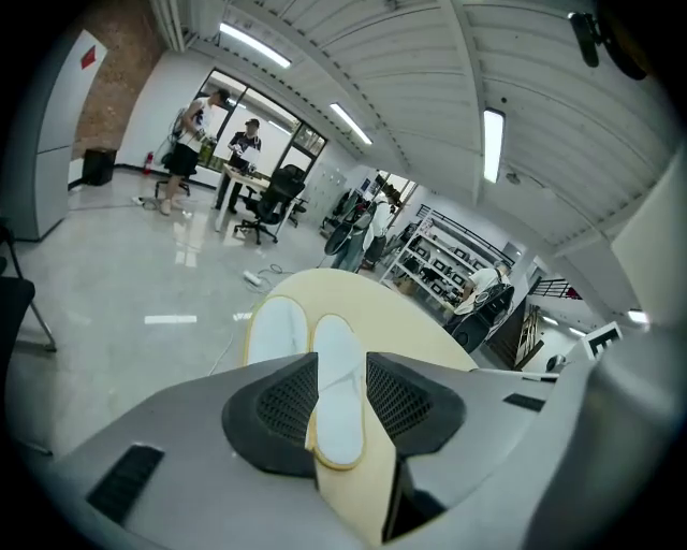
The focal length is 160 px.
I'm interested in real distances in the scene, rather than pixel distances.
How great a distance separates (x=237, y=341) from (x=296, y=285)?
85.8 cm

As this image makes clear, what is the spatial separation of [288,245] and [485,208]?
4175mm

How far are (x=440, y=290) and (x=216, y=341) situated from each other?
136.45 inches

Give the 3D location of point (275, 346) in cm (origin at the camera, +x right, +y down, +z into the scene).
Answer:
(-10.7, 11.0, 22.0)

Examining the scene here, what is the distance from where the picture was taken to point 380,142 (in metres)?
3.341

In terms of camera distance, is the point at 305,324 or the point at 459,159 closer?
the point at 305,324

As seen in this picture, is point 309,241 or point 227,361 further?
point 309,241

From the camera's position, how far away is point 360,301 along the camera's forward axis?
56.1cm

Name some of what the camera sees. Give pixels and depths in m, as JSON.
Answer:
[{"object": "slippers", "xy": [282, 327], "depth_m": 0.257}]

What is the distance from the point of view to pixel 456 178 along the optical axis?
2.850 m

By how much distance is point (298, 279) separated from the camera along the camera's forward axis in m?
0.458

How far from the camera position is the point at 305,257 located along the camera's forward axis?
8.786ft

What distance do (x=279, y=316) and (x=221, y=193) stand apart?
10.287 feet

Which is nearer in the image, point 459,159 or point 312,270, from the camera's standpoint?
point 312,270

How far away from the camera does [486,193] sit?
2.496m

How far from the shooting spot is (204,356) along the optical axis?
69.1cm

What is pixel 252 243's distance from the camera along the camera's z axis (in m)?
2.053

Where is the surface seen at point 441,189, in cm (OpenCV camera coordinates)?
(235.8, -208.7, 343.3)
